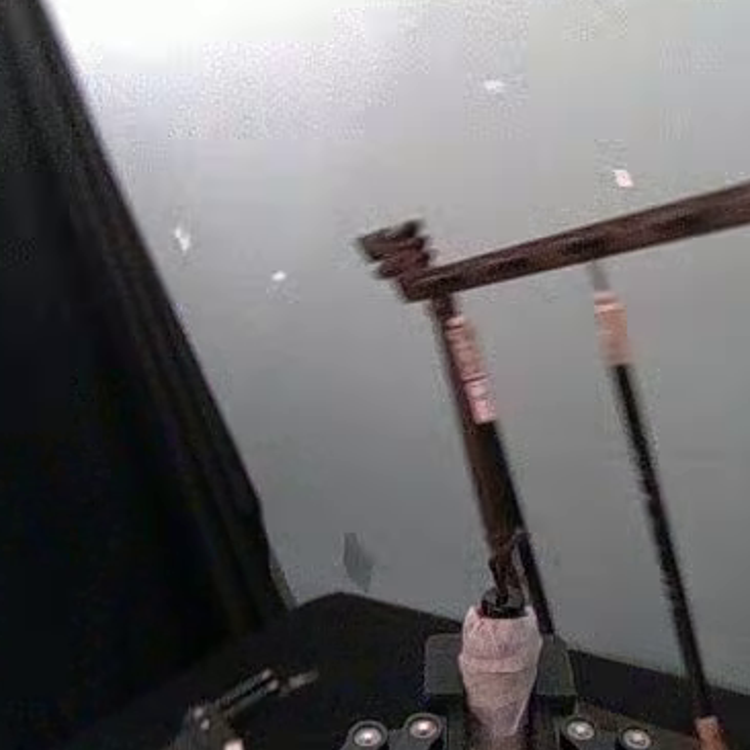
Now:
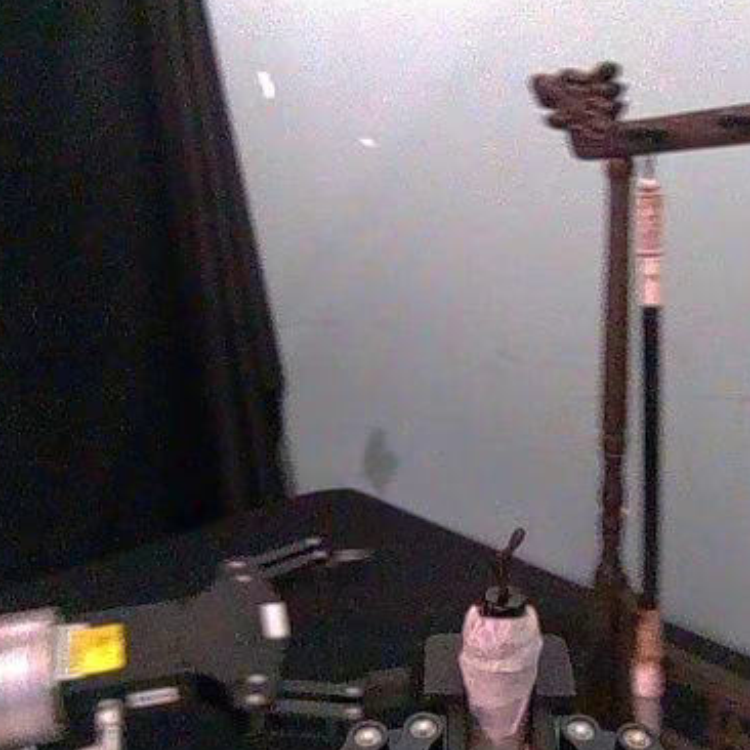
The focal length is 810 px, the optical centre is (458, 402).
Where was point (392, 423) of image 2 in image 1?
[359, 524]
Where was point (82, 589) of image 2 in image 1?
[97, 747]
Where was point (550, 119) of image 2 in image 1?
[380, 271]
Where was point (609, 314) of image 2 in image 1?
[465, 427]
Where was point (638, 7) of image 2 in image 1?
[466, 129]
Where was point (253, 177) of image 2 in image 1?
[189, 322]
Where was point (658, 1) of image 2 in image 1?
[481, 122]
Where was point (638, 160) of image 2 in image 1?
[453, 296]
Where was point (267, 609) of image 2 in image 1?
[227, 749]
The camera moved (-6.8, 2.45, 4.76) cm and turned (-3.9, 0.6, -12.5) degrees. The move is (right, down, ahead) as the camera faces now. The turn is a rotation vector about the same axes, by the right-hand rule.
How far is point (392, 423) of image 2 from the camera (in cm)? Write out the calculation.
Match in image 1: (359, 524)
Lens distortion: small
Corrected for the turn = (359, 524) rotated by (3.9, -0.6, 12.5) degrees = (333, 444)
Shift in x = 333 − 392 = -59 px
Pixels from centre = 333 − 458 = -125 px
Depth = (focal length × move right − pixels from centre × move ahead) / shift = (810 × (-6.8) − (-125) × 4.76) / (-59) = (-5508 − (-595)) / (-59) = -4913 / (-59) = 83.3 cm
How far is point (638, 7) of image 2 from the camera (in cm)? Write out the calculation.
Match in image 1: (466, 129)
Lens distortion: small
Corrected for the turn = (466, 129) rotated by (3.9, -0.6, 12.5) degrees = (524, 74)
Shift in x = 524 − 638 = -114 px
Pixels from centre = 524 − 458 = 66 px
Depth = (focal length × move right − pixels from centre × move ahead) / shift = (810 × (-6.8) − 66 × 4.76) / (-114) = (-5508 − 314.16) / (-114) = -5822.16 / (-114) = 51.1 cm
